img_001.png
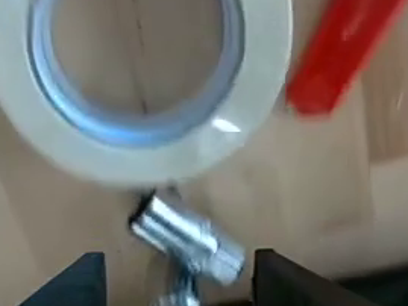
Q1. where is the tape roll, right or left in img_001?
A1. Left

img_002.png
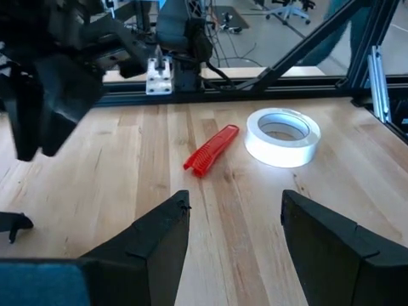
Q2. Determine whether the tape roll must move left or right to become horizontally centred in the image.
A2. Left

